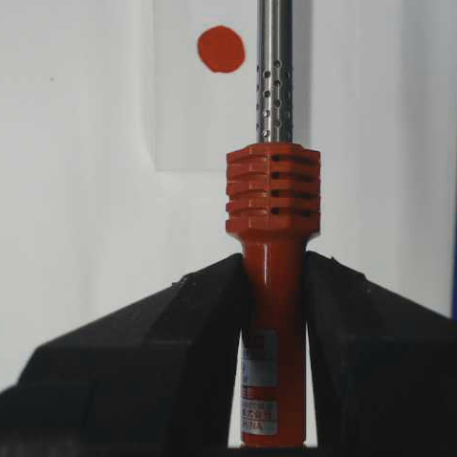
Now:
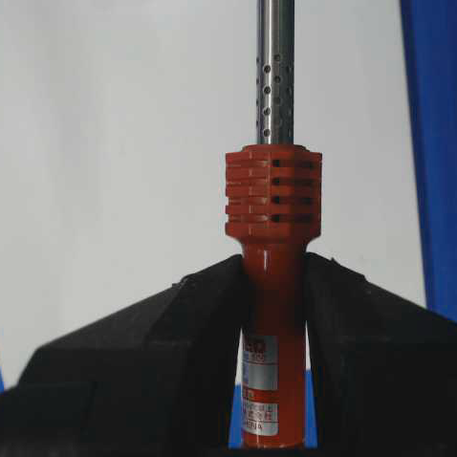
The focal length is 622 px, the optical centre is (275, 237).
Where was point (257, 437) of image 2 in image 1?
moved
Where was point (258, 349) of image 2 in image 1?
moved
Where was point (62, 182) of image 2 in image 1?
hidden
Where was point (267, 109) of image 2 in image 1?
moved
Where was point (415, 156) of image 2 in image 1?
out of view
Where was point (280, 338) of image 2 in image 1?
moved
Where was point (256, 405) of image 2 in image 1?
moved
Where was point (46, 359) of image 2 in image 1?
on the gripper
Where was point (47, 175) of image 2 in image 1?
hidden
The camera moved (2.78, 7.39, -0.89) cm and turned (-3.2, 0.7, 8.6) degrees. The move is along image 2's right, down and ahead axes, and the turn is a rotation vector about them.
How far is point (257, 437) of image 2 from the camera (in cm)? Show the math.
Same point in image 1: it moved, so can't triangulate
Depth by eye ~ 15.3 cm
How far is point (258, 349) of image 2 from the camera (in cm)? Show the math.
Same point in image 1: it moved, so can't triangulate
Depth by eye ~ 15.3 cm
